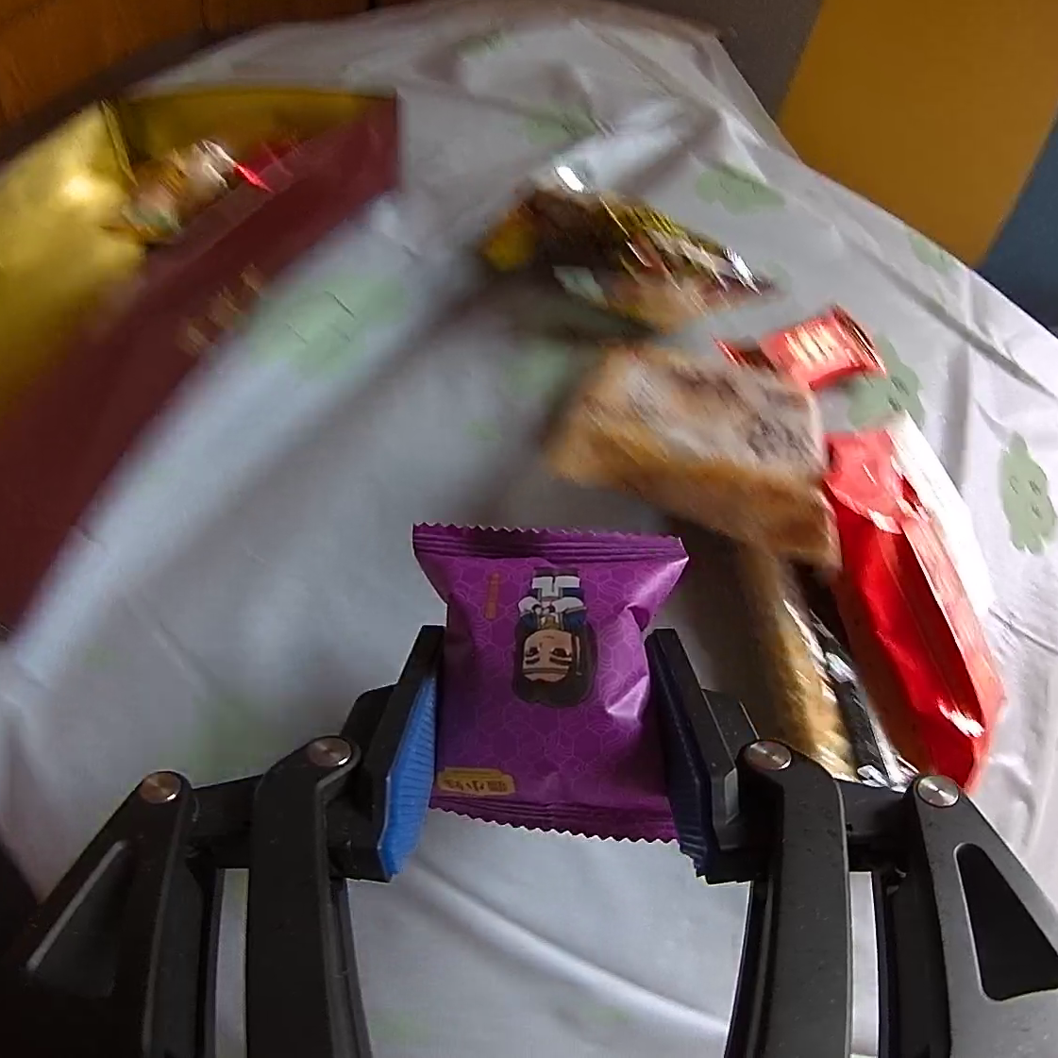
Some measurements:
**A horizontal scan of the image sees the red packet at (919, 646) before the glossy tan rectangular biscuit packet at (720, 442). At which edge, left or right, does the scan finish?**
left

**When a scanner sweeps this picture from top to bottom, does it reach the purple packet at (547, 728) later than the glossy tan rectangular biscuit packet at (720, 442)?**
yes

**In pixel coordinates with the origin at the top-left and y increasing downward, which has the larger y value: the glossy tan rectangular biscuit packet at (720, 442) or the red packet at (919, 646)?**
the red packet

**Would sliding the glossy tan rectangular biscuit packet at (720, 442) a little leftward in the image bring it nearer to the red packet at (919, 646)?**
no

